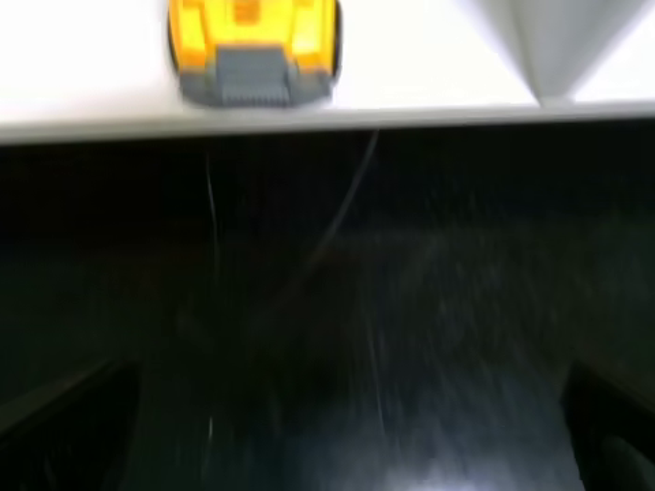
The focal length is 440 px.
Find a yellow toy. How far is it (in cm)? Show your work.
Position in the image: (255, 48)
Opposite edges: (171, 53), (339, 53)
Size in the image = 339 - 171 = 168 px
Real size ≈ 6.3 cm
Depth = focal length · real size / size in the image = 440 · 6.3 / 168 = 16.5 cm
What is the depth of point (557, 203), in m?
0.285
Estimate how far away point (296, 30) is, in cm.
15.5
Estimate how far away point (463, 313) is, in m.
0.258
